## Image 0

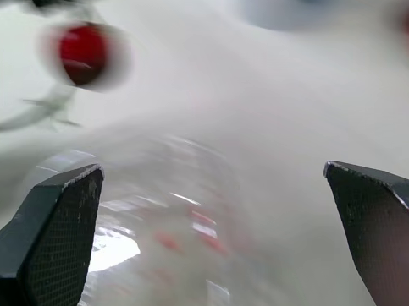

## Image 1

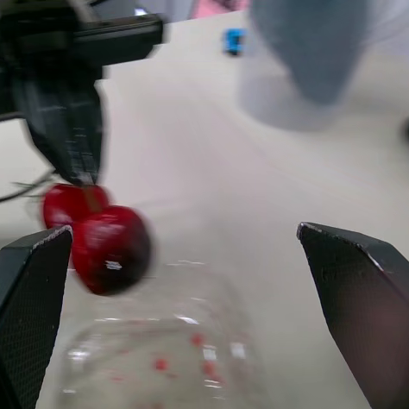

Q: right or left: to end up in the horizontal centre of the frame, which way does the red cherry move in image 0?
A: right
